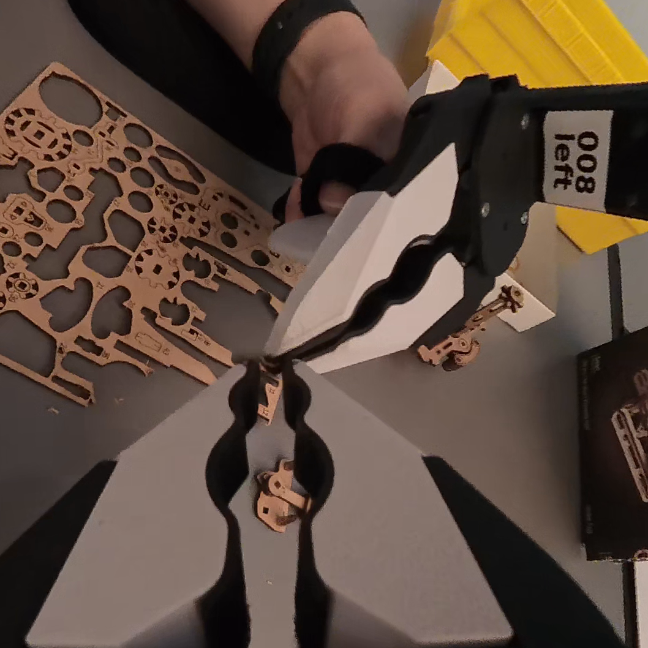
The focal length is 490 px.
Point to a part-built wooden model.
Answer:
[466, 333]

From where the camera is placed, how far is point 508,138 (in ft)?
0.721

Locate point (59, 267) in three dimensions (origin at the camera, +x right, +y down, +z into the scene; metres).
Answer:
(-0.125, -0.025, 0.227)

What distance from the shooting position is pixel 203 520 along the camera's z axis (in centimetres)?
7.6

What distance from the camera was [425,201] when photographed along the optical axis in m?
0.187

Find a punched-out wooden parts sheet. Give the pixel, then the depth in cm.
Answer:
(71, 250), 23.4 cm

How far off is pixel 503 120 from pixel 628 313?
0.491 metres

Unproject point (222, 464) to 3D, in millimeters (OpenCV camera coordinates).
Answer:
(-21, 28, 93)

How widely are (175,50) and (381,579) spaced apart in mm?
328

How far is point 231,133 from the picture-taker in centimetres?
33.2

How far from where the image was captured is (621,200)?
21.8 centimetres

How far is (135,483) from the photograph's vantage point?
83 millimetres

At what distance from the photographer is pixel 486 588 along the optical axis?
0.067m

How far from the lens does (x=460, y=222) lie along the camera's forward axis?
0.219 m
